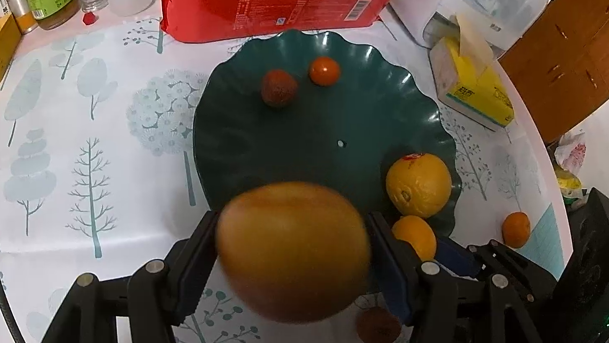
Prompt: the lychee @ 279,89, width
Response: 3 centimeters

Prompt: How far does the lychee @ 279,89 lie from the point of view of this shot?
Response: 20 centimeters

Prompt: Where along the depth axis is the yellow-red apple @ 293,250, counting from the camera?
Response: 7 centimeters

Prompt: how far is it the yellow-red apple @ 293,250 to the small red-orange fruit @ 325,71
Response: 19 centimeters

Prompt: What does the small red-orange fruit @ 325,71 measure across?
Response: 3 centimeters

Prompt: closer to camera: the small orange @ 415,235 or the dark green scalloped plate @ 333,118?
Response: The small orange

